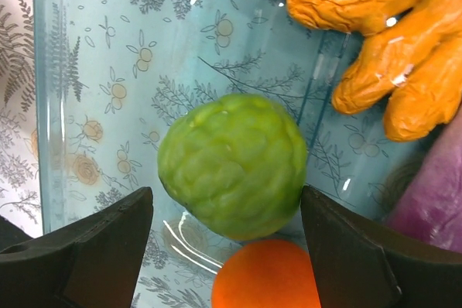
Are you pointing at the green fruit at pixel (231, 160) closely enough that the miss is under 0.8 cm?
nope
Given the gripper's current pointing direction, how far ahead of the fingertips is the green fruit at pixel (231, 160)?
0.005 m more.
